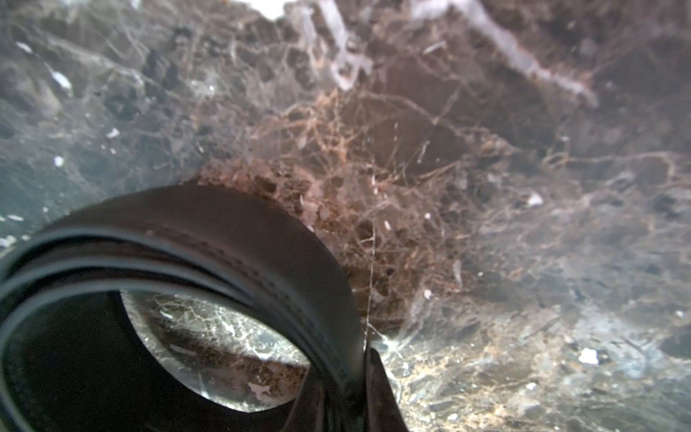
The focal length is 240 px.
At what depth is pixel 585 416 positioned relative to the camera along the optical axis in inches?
4.20

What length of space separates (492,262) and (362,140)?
0.060 metres

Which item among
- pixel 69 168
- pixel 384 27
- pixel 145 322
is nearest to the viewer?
pixel 384 27

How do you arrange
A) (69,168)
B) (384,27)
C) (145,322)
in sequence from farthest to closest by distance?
1. (145,322)
2. (69,168)
3. (384,27)

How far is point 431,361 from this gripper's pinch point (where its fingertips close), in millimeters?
40

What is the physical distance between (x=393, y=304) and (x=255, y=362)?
7.6 centimetres

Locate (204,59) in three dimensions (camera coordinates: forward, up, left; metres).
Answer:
(0.071, 0.044, 0.041)

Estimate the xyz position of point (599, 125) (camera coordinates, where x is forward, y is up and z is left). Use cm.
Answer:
(6.6, 2.4, -7.1)

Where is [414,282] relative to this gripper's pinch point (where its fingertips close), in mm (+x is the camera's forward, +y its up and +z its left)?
(-4, 29, -27)

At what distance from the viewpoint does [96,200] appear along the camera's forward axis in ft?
0.309

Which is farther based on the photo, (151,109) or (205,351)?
(205,351)

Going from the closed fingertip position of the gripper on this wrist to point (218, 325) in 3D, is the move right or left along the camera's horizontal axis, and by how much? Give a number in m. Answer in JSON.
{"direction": "left", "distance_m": 0.058}

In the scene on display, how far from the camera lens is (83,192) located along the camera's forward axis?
0.307 feet

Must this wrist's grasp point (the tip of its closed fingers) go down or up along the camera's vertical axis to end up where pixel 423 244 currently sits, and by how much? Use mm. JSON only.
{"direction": "up", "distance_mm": 43}

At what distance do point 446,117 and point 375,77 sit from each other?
0.076ft

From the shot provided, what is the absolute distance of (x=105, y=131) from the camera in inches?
3.27

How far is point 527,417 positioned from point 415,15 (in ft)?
0.517

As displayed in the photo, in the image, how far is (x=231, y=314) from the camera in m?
0.109

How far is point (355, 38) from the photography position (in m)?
0.065

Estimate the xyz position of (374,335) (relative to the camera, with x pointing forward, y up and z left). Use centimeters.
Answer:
(10.3, -4.6, -1.4)

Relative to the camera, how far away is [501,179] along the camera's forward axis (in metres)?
0.074

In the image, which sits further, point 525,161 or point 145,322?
point 145,322

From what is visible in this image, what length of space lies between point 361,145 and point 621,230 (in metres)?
0.085

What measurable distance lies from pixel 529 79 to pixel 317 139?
60 mm

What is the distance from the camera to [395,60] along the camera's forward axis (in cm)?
6.6

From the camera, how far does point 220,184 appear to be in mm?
85
